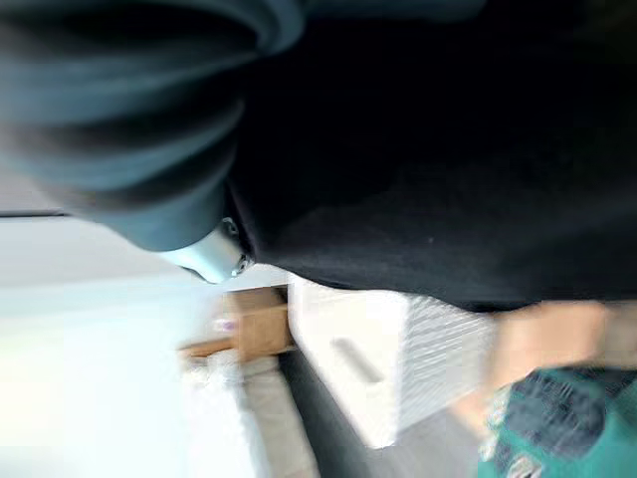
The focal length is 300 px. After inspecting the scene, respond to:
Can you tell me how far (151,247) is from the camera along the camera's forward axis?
0.092 m

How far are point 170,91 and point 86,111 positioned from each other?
1.4 centimetres

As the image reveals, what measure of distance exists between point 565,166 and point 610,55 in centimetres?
4.1

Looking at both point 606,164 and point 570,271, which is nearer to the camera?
point 606,164

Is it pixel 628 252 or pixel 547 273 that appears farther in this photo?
pixel 547 273

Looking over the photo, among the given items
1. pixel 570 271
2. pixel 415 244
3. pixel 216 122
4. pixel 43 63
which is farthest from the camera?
pixel 570 271

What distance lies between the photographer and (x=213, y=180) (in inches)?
2.91

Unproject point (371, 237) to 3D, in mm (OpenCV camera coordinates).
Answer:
(17, -4, 84)

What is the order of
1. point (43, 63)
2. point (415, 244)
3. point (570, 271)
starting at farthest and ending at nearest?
point (570, 271) > point (415, 244) > point (43, 63)

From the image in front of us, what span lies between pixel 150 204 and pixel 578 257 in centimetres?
13.7

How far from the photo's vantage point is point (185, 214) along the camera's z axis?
0.079 meters

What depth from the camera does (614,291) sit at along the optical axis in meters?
0.113

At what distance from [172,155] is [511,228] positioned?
91mm

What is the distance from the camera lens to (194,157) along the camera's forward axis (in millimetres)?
65

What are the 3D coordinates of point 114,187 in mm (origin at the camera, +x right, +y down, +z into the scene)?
(-42, -14, 65)

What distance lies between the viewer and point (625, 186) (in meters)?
0.065

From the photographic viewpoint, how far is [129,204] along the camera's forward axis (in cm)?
7.0

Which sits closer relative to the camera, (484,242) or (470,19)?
(470,19)

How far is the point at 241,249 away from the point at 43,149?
0.062 meters

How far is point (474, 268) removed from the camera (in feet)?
0.332

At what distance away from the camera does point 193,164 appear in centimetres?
6.7

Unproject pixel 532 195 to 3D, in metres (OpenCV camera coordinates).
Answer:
(0.052, -0.013, 0.071)
